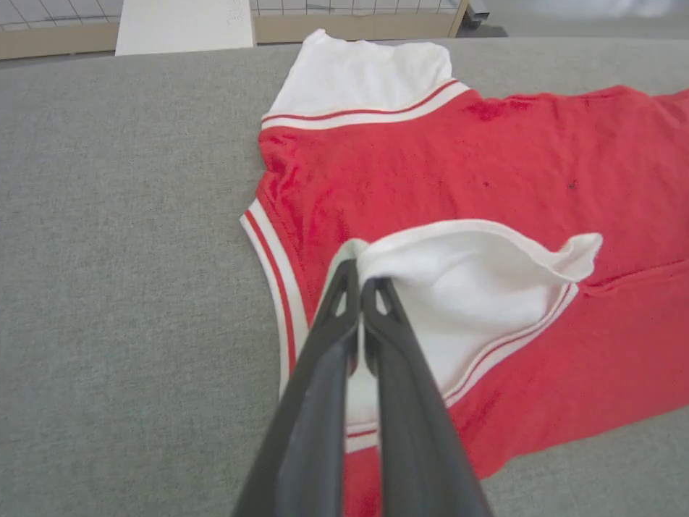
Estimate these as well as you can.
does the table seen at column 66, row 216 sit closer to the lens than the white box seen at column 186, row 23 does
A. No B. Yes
B
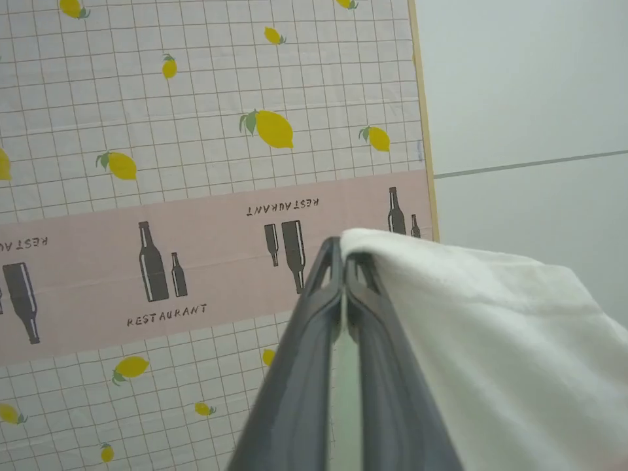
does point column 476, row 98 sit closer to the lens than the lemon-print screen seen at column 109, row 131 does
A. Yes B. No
B
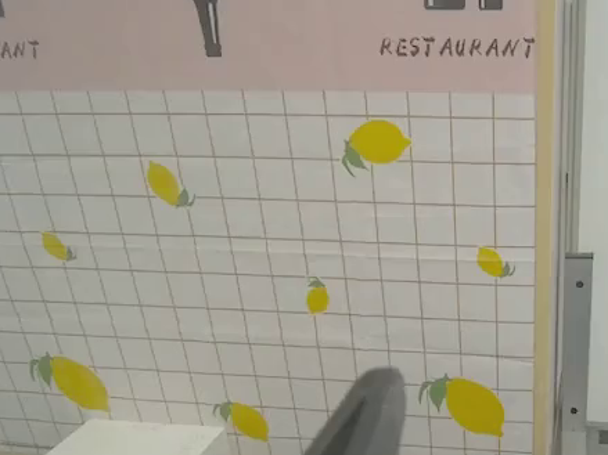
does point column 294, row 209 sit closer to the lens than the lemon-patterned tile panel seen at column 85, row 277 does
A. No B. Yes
B
